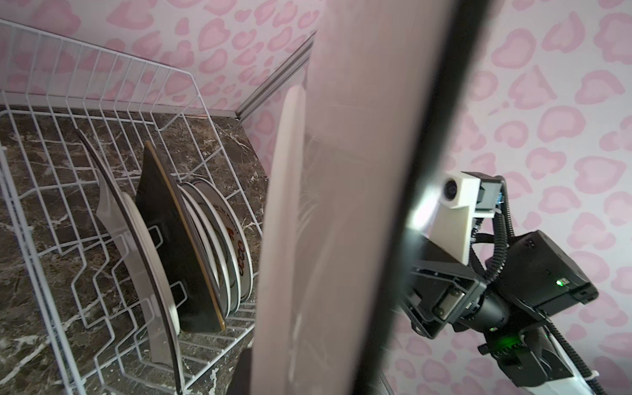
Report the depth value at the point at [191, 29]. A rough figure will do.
Close to 20in.

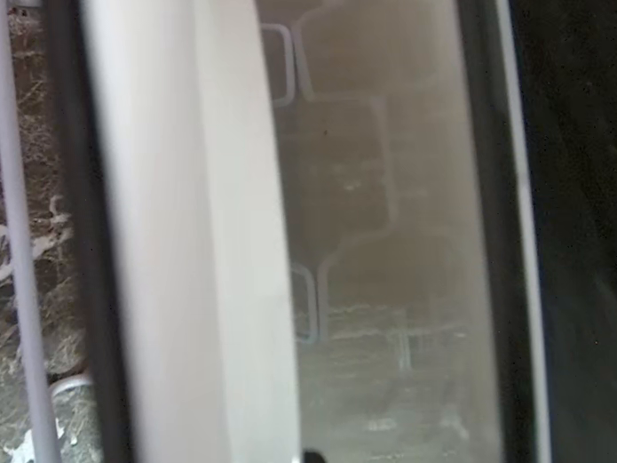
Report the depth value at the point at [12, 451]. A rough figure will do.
Close to 10in.

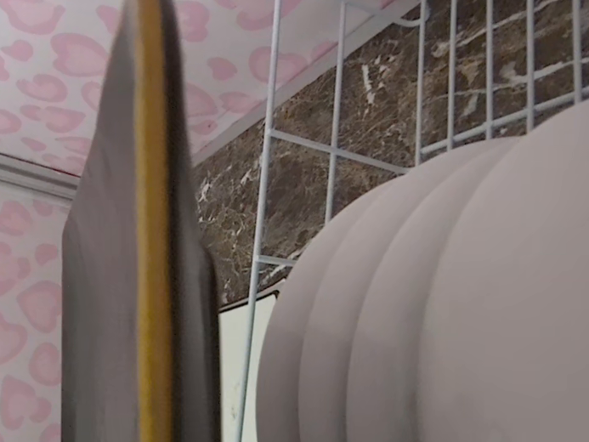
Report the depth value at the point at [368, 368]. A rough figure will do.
Close to 7in.

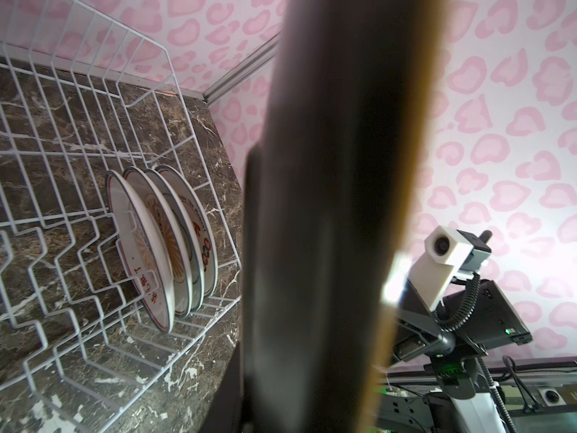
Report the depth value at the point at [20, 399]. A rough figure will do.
Close to 9in.

